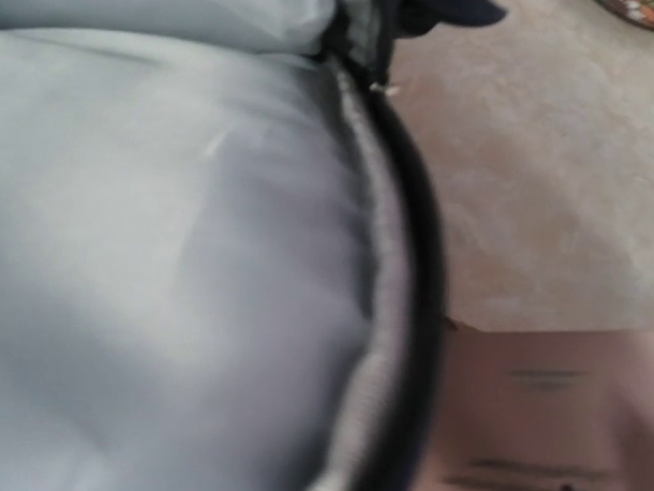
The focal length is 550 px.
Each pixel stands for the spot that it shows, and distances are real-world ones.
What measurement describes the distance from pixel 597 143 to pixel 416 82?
13.5 cm

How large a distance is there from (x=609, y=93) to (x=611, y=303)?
15.4cm

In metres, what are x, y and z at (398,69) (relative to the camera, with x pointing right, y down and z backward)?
(0.047, -0.117, -0.352)

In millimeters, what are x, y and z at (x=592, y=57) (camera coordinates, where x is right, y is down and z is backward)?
(197, -140, -372)

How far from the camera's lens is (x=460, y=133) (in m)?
0.35

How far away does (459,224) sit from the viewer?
33.2 centimetres

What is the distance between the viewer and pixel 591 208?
1.131 feet

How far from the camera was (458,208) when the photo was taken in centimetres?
33.4

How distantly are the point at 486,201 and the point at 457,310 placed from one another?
72 millimetres

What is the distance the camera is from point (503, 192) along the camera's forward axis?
340 mm

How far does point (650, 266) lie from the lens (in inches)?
13.42

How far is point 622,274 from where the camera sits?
33.7cm

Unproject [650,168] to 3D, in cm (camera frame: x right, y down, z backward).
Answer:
(23.1, -5.5, -35.7)

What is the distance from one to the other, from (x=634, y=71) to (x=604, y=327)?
0.20 metres

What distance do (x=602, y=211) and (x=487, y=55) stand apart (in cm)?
13.3

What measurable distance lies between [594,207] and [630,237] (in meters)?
0.03

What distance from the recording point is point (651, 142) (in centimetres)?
36.2

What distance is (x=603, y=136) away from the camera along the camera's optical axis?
1.174 ft
